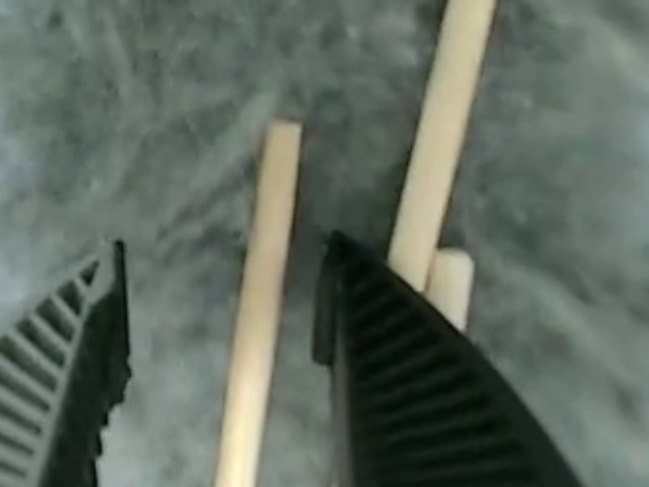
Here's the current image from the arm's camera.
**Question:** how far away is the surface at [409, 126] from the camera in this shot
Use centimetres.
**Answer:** 11.9

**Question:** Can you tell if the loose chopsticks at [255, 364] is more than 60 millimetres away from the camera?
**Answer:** Yes.

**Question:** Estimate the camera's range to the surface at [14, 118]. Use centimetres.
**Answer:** 11.8

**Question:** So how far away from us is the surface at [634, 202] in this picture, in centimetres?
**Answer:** 12.2

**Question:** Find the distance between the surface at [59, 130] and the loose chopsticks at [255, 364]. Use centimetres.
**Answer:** 4.3

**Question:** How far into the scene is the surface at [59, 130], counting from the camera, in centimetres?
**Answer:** 11.8

